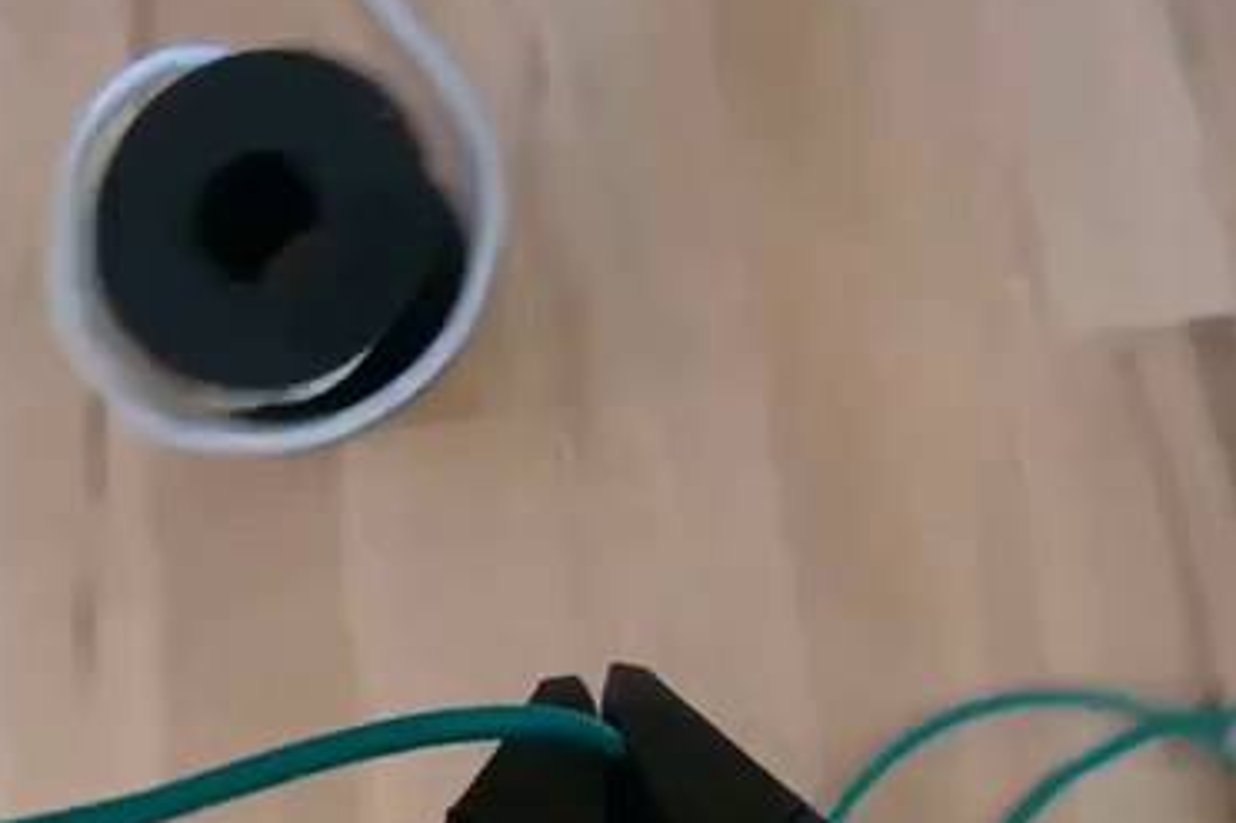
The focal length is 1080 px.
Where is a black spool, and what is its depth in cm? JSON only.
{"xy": [278, 224], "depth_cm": 20.6}
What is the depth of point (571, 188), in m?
0.225
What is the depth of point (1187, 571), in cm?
19.6
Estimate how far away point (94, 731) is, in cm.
22.4
